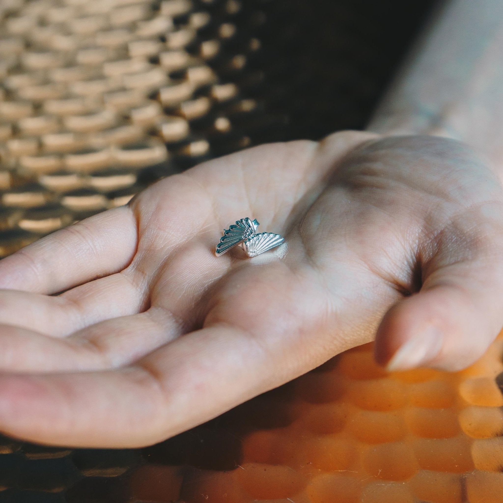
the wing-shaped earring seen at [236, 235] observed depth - 17 cm
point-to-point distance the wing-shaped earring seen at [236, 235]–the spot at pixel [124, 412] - 6 cm
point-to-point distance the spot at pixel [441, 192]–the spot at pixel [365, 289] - 3 cm
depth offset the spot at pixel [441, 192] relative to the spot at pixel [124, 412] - 3 cm
